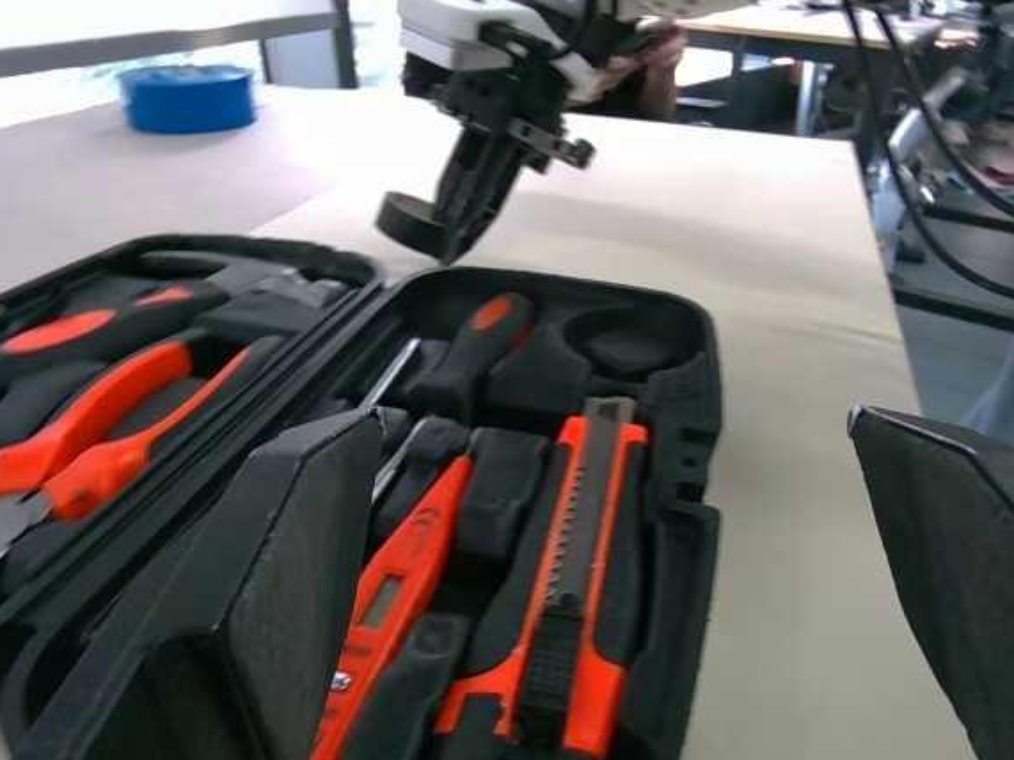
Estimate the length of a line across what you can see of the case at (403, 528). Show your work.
Physical size ~ 18.2 cm
Edge pixels: (34, 528), (718, 528)
Size in pixels = 718 - 34 = 684 px
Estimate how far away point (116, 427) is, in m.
0.223
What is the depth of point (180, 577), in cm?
6.0
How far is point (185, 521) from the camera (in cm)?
18.6
